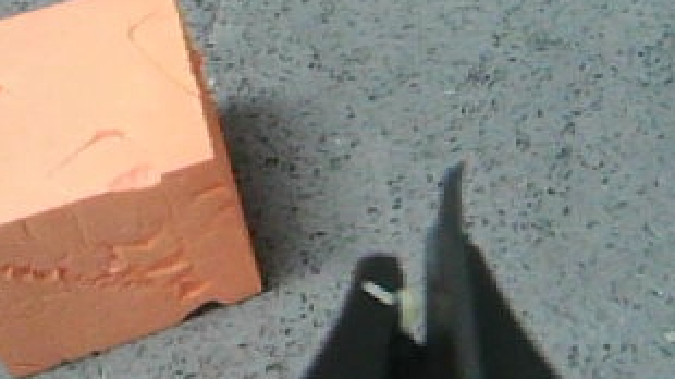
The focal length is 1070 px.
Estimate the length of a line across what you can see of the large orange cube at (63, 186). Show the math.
True size ~ 8.2 cm
Opposite edges: (15, 16), (110, 347)
Apparent size = sqrt((110 - 15)**2 + (347 - 16)**2) = 344 px
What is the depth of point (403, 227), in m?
0.279
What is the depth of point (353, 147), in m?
0.297
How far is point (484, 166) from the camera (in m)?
0.290
